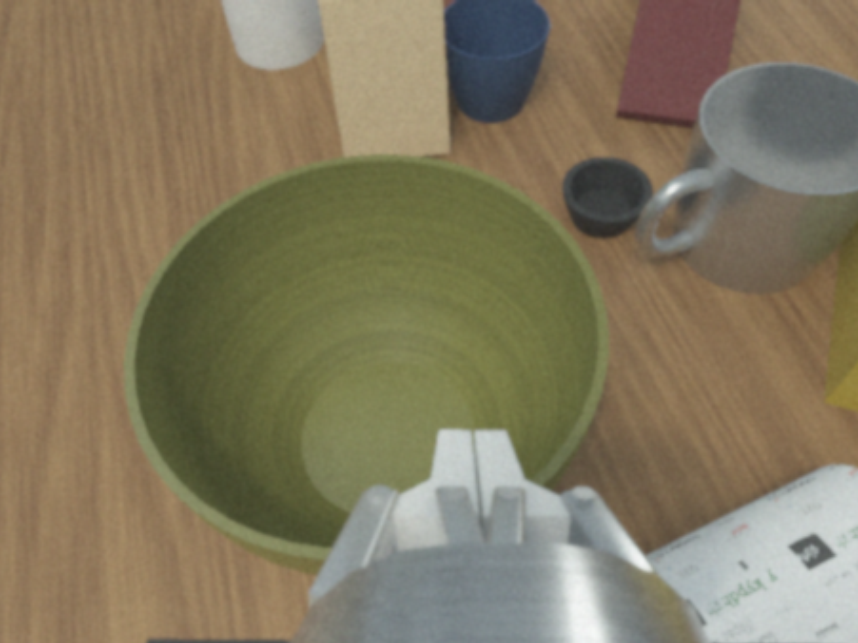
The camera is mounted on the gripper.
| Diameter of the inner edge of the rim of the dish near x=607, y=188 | 44 millimeters |
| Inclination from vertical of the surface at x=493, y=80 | 9° |
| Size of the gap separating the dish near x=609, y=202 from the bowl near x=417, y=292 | 87 millimeters |
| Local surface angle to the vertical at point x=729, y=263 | 6° |
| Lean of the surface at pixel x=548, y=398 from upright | 29° |
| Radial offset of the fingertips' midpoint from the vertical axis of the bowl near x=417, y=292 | 100 millimeters |
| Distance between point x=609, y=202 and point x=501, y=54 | 145 millimeters |
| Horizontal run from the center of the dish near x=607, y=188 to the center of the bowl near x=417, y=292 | 196 millimeters |
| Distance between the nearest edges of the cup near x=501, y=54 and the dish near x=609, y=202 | 69 millimeters |
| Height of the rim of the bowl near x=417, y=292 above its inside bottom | 102 millimeters |
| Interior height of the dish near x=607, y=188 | 18 millimeters |
